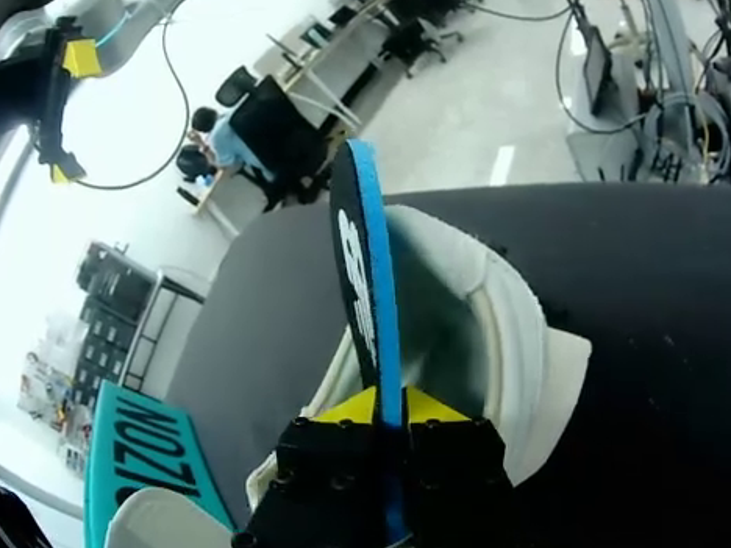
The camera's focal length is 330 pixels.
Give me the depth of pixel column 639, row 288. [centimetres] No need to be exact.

Around 13 centimetres

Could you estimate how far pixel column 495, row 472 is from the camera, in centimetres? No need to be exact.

Around 6 centimetres

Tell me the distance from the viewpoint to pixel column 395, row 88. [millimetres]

Around 2686 millimetres

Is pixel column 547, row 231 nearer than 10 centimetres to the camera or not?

No

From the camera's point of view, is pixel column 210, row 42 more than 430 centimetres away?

No

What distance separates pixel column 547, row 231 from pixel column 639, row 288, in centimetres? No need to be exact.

Around 7 centimetres

